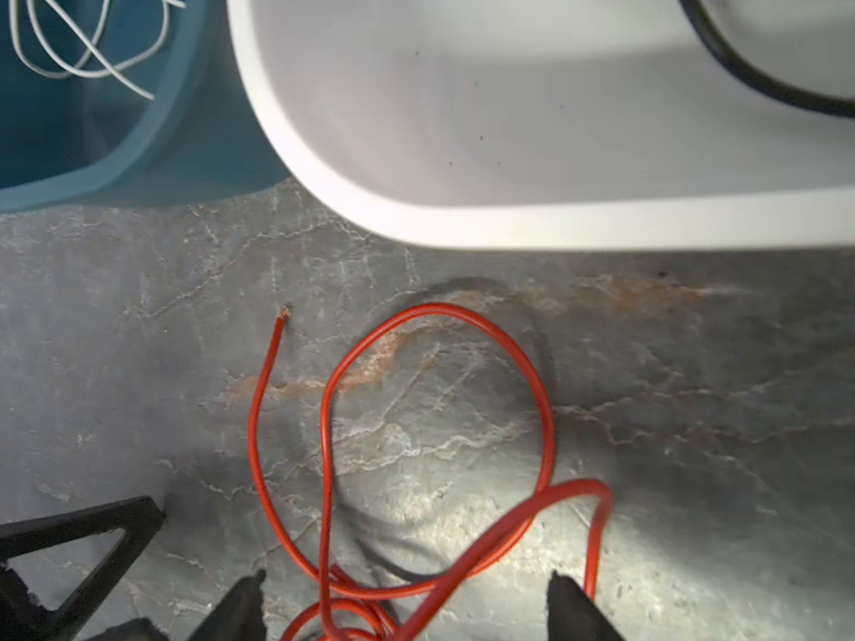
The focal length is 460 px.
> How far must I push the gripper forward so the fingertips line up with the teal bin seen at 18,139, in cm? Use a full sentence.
Projected onto the approach axis, the distance from the fingertips to the teal bin seen at 18,139 comes to 13.7 cm.
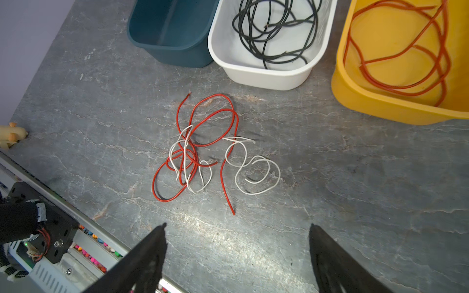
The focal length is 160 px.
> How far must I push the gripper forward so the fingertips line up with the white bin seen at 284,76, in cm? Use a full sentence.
Projected onto the approach axis, the distance from the fingertips to the white bin seen at 284,76 comes to 15.8 cm.
